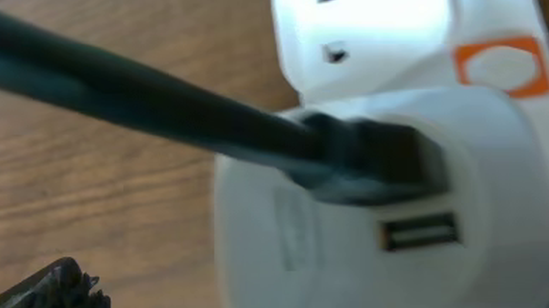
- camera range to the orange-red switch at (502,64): 10.7 cm.
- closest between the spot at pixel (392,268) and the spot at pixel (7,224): The spot at pixel (392,268).
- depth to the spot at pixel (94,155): 19.2 cm.
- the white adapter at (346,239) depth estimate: 8.4 cm.
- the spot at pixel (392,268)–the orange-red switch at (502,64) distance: 6.1 cm.
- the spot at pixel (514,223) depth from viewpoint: 7.4 cm.
